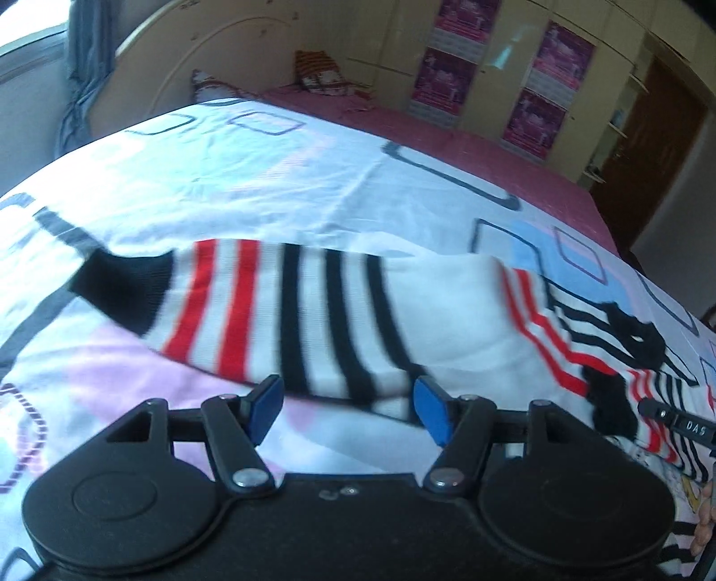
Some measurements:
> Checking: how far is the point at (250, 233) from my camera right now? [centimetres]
28.1
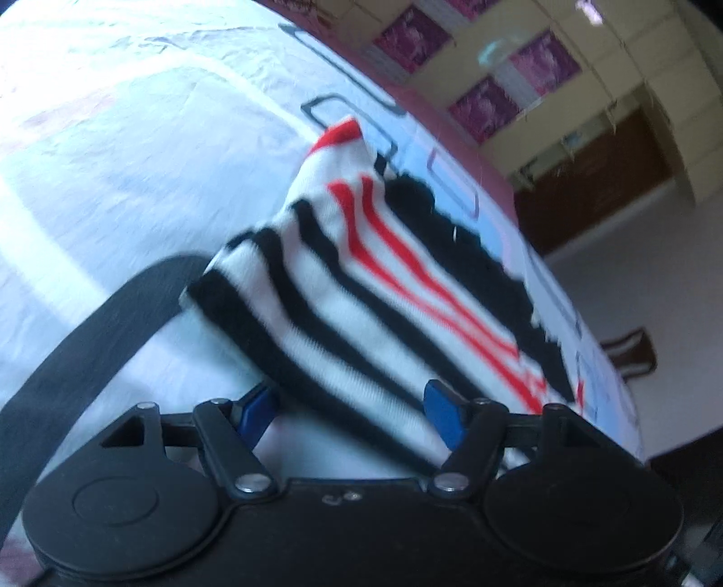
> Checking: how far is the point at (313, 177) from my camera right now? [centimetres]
21.3
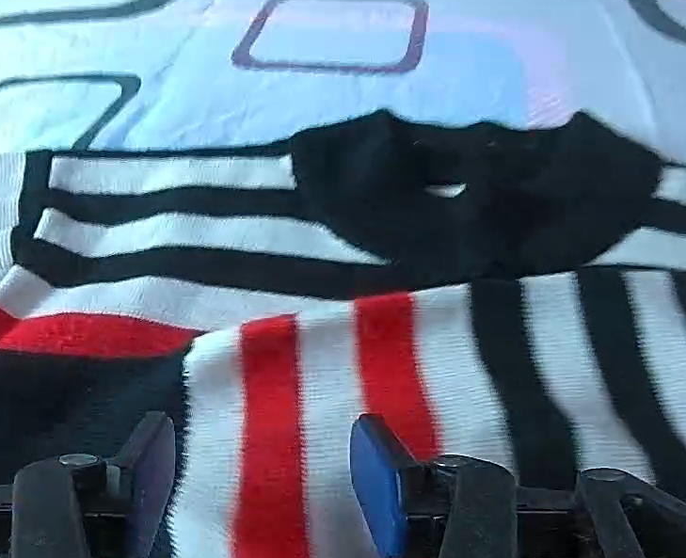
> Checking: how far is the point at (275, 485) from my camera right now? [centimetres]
17.9
